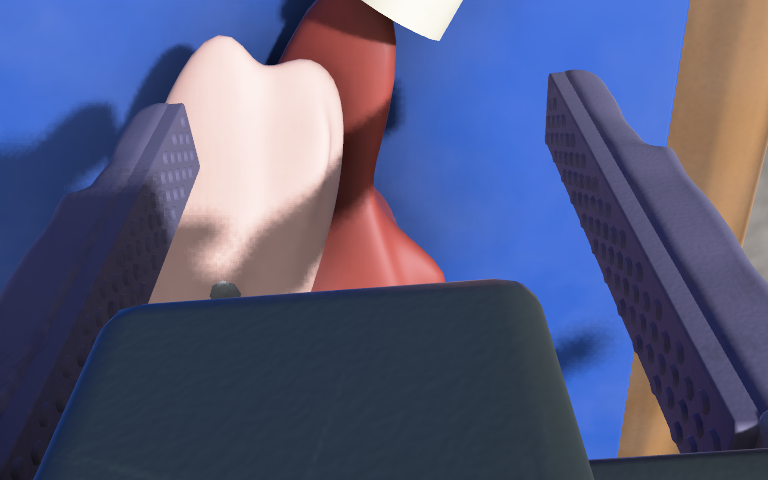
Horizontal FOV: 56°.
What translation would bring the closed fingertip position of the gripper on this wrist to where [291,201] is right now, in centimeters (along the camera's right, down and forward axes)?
(-2.1, 1.7, 2.9)

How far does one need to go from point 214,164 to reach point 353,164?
0.139 ft

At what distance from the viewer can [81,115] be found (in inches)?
9.19

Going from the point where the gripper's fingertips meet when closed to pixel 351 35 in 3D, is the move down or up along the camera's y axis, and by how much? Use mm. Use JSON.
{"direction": "up", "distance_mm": 29}

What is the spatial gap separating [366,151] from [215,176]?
4.5 cm

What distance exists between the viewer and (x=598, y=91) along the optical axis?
14.9 centimetres

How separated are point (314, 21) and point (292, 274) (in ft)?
0.232

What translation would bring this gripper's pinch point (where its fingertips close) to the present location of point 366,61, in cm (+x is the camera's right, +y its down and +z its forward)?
(-0.1, -2.2, 3.4)

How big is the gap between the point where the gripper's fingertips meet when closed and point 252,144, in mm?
40

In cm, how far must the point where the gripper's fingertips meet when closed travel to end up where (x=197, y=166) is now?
4.1

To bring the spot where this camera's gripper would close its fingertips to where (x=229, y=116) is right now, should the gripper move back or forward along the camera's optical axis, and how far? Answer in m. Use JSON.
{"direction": "forward", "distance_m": 0.023}

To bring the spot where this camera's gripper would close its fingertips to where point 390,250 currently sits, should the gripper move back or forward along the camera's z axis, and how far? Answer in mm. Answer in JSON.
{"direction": "forward", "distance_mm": 59}

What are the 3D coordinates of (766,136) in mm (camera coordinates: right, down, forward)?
(131, -35, 249)

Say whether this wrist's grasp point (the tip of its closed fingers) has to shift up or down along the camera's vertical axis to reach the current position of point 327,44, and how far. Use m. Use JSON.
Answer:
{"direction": "up", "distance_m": 0.027}

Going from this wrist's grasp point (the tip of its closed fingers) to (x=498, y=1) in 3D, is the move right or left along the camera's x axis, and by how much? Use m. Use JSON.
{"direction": "right", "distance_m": 0.037}

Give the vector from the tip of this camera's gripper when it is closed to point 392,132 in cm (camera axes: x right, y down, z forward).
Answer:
(0.6, -0.8, 7.2)

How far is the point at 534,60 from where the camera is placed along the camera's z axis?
0.740ft

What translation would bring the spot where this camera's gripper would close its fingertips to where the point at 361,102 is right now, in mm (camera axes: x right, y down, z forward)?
(-3, -12, 39)

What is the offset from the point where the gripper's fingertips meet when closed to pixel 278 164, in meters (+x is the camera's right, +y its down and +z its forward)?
(-0.024, 0.007, 0.027)

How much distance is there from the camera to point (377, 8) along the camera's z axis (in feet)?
0.568
